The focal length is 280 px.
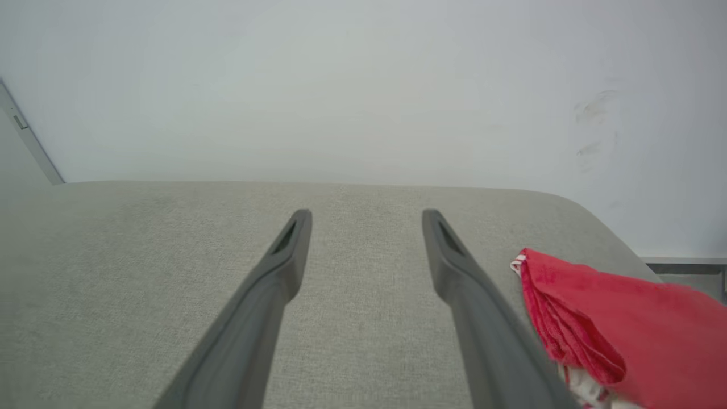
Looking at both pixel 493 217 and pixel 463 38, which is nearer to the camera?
pixel 493 217

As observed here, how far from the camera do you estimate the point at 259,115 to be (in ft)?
2.05

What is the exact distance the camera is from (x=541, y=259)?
0.974 feet

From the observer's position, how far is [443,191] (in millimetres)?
487

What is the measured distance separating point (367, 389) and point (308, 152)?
536 mm

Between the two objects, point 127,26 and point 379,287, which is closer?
point 379,287

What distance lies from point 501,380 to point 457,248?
38mm

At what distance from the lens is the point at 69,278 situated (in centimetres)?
30.8

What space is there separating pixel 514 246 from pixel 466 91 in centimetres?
35.1

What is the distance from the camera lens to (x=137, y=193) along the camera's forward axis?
49.4cm

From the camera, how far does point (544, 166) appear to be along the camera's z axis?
626 mm

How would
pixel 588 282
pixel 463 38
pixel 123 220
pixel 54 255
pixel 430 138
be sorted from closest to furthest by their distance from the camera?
pixel 588 282
pixel 54 255
pixel 123 220
pixel 463 38
pixel 430 138

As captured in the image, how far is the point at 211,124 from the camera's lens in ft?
2.12

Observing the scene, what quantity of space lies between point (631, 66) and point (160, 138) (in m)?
1.04

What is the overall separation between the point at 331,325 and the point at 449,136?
1.607 ft

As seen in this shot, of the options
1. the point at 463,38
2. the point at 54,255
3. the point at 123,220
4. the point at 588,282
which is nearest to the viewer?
the point at 588,282

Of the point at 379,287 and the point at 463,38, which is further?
the point at 463,38

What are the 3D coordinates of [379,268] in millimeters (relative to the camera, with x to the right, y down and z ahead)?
(18, 72, 312)

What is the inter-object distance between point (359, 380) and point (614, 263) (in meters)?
0.34

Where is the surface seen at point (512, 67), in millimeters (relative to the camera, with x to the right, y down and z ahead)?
(287, -265, 528)

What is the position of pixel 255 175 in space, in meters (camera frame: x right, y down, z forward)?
(-0.277, -0.074, 0.709)

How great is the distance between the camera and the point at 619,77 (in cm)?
51.5

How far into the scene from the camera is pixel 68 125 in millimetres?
694
